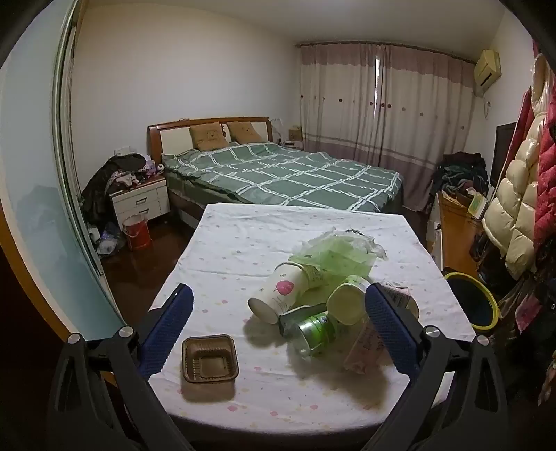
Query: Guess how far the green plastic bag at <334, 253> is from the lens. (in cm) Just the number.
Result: 30.4
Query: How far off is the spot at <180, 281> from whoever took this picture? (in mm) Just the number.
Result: 380
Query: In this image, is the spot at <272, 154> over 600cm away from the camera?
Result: Nope
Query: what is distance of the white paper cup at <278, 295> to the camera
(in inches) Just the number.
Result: 11.5
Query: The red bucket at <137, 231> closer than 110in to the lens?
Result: Yep
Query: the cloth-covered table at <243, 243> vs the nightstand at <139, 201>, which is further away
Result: nightstand
